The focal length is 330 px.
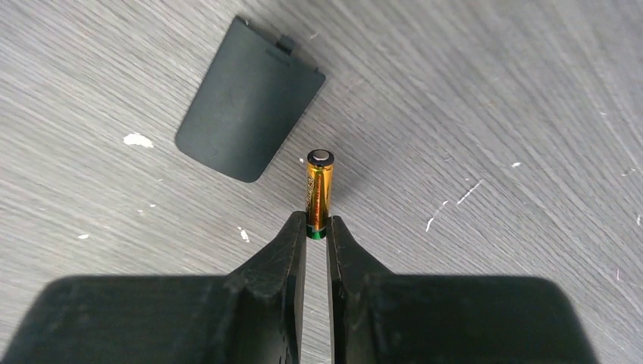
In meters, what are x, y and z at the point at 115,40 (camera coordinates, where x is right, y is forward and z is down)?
(-0.073, 0.114, -0.050)

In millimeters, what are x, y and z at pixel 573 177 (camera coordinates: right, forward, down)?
(128, 165, -3)

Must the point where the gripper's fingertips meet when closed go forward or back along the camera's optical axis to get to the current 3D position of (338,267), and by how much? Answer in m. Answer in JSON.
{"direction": "back", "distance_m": 0.065}

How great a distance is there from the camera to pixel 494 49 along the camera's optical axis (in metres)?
0.128

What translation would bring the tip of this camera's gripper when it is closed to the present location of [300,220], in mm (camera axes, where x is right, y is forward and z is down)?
(-6, -19, -2)

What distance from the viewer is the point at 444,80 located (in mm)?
132

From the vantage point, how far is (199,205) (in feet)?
0.503

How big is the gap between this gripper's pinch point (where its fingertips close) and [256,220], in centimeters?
3.2

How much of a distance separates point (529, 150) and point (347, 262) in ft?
0.392

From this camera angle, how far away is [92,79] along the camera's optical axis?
12.0 cm

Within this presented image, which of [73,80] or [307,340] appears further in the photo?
[307,340]

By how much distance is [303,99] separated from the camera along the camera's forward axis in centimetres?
12.7

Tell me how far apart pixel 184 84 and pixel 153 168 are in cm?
4.1

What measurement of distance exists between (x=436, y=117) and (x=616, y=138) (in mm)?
93

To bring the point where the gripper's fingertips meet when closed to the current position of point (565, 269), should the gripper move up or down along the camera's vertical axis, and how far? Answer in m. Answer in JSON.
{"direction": "down", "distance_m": 0.038}

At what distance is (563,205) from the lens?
175mm

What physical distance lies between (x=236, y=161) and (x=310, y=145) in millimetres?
32

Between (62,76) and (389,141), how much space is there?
12.9cm

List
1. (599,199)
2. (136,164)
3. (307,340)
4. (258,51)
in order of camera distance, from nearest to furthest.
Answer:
(258,51)
(136,164)
(599,199)
(307,340)

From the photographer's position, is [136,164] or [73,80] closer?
[73,80]

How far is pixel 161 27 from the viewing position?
4.45 inches

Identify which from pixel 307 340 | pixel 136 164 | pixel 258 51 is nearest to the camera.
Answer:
pixel 258 51

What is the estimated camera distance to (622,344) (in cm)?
26.1

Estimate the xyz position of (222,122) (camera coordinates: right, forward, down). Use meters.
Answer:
(-0.039, 0.127, -0.024)

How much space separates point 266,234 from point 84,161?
0.279 ft

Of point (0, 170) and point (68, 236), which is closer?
point (0, 170)

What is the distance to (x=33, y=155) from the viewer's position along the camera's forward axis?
0.436 ft
